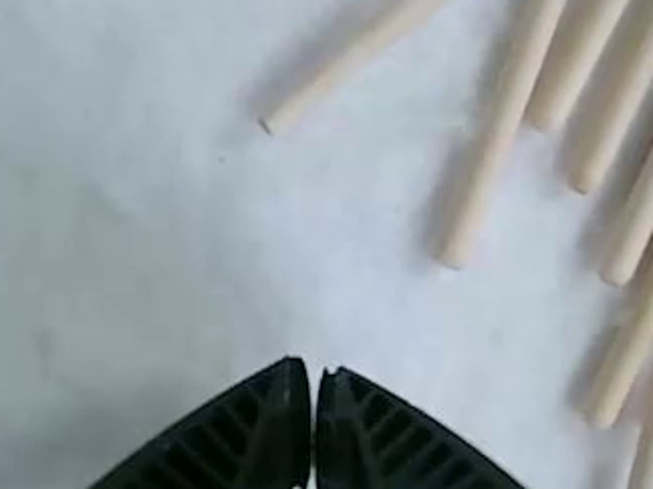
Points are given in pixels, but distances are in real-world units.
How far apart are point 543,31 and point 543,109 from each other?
0.043 feet

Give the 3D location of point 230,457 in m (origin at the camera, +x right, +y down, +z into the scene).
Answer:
(-0.012, 0.026, 0.110)

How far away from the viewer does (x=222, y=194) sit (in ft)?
0.48

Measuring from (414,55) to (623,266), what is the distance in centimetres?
5.2

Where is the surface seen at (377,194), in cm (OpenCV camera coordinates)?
(0.9, -0.8, 15.3)

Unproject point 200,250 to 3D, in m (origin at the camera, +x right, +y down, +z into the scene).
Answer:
(-0.020, 0.001, 0.144)

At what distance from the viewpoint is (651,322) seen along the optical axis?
0.16 meters

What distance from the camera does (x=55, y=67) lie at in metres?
0.14

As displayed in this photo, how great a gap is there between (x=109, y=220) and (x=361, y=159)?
1.65 inches

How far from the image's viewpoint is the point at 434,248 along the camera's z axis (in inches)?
6.13

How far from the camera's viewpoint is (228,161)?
146 mm

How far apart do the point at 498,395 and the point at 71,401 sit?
0.07 meters

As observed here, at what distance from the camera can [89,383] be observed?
139 millimetres

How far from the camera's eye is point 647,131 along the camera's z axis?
0.552 ft

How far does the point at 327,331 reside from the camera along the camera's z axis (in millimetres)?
150

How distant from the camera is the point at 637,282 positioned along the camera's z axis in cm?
16.8

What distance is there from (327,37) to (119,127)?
3.7 centimetres

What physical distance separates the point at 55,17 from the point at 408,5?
55 mm
